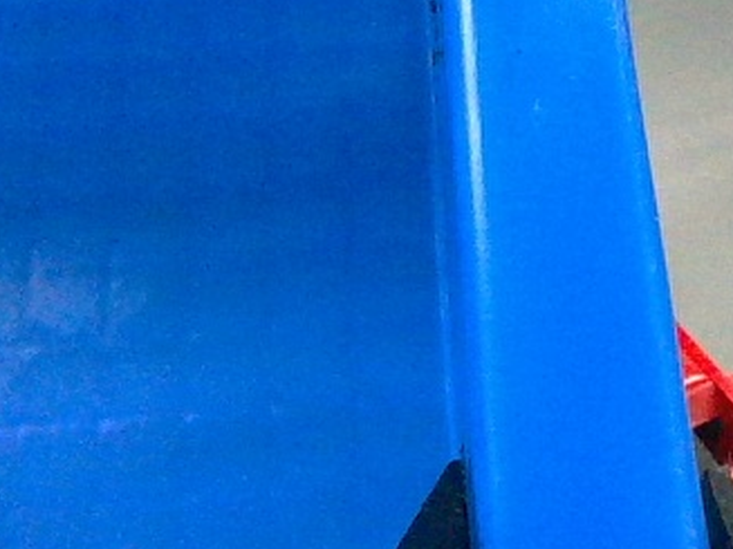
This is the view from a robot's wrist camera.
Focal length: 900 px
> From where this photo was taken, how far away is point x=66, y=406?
I'd say 24.4 centimeters.
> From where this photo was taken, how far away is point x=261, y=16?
I'd say 27.1 centimeters.
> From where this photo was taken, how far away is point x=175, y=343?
I'd say 24.4 centimeters.
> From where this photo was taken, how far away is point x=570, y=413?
I'd say 7.0 centimeters.
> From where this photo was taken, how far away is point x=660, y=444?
I'd say 6.8 centimeters.
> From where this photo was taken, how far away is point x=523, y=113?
I'd say 7.7 centimeters.
